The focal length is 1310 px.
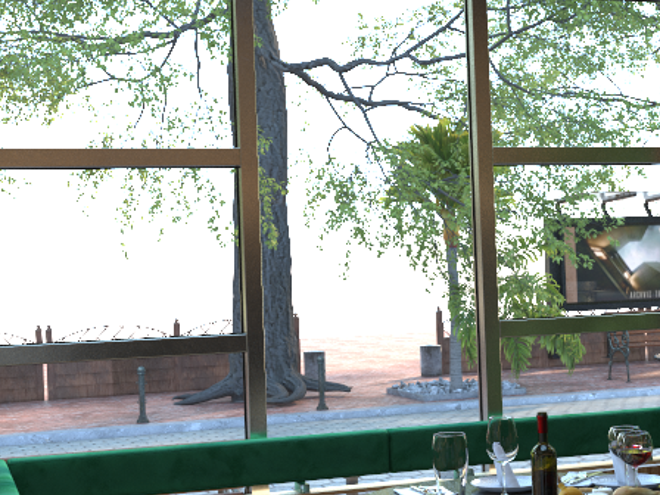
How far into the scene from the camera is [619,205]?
546 cm

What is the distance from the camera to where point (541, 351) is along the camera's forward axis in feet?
17.5

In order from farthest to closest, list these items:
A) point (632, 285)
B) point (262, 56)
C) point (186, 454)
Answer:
point (632, 285) → point (262, 56) → point (186, 454)

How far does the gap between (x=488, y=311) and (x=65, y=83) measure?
1849 mm

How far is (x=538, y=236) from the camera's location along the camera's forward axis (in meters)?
5.35

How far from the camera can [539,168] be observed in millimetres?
5355

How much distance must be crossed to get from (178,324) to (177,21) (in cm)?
114

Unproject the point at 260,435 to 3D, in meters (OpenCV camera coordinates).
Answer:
(-0.26, 0.70, 4.93)

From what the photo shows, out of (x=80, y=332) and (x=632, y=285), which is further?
(x=632, y=285)

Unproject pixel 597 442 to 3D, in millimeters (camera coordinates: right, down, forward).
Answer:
(1067, 778, 5162)

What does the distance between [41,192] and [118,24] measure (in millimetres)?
684

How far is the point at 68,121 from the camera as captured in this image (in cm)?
483

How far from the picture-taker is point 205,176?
4.96 m

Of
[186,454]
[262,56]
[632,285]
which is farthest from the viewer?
[632,285]

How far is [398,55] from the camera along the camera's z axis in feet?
17.1

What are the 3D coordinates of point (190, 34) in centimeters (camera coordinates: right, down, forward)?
(-52, -80, 496)

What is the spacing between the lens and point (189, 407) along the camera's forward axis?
4914 millimetres

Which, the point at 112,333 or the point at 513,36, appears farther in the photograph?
the point at 513,36

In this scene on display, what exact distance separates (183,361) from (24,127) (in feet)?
3.38

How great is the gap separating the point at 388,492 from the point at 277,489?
1.03 metres

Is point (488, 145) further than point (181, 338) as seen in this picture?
Yes

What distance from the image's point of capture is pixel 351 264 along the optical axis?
511 centimetres

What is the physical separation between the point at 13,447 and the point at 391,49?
2077mm
